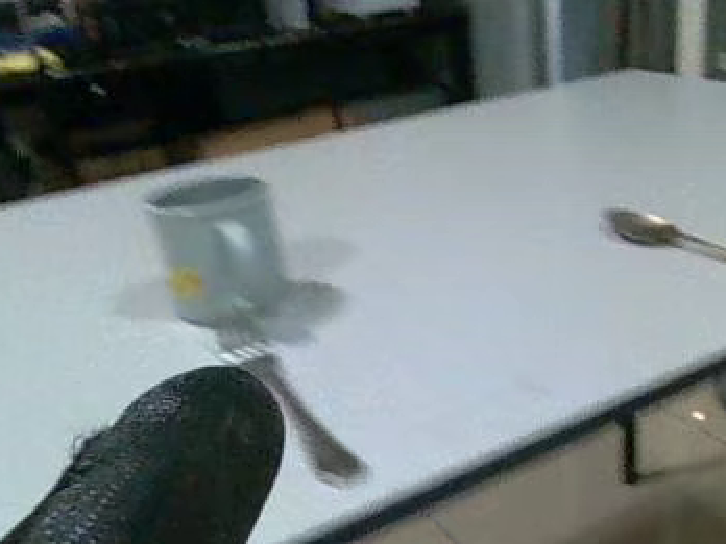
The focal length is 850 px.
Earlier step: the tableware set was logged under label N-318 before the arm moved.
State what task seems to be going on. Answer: The gripper seems to be reaching for or handling the fork.
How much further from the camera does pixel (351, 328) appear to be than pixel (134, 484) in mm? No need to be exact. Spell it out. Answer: four hundred forty-eight millimetres
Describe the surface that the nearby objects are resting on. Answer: They are resting on a smooth white tabletop with a dark edge.
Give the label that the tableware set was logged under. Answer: N-318
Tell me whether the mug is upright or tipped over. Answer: The mug is standing upright.
